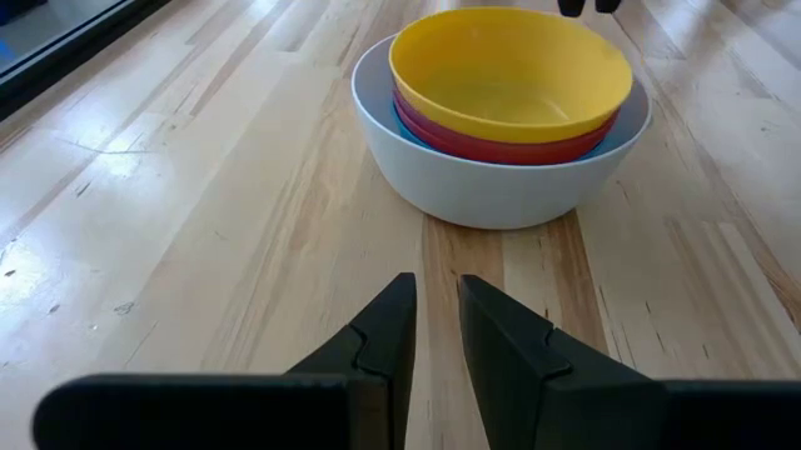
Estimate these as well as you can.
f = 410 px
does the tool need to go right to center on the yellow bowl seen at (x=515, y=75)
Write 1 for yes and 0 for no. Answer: 1
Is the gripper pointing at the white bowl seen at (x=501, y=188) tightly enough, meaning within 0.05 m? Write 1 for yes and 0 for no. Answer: 1
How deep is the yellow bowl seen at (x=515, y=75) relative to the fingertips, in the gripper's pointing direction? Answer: 0.178 m
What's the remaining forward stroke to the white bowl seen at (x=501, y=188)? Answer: 0.080 m
